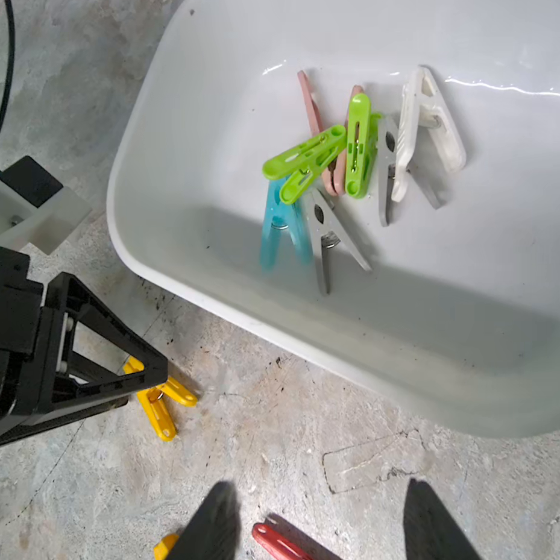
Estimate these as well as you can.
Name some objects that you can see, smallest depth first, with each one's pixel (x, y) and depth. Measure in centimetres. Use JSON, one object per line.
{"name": "white clothespin", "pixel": [424, 105], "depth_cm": 21.4}
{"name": "green clothespin", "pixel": [302, 163], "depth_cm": 21.7}
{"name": "green clothespin", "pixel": [361, 148], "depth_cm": 21.8}
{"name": "gray clothespin", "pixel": [385, 166], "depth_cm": 22.0}
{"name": "gray clothespin", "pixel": [326, 231], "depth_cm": 22.6}
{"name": "pink clothespin", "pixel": [333, 178], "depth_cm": 22.8}
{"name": "blue clothespin", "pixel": [280, 216], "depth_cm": 23.9}

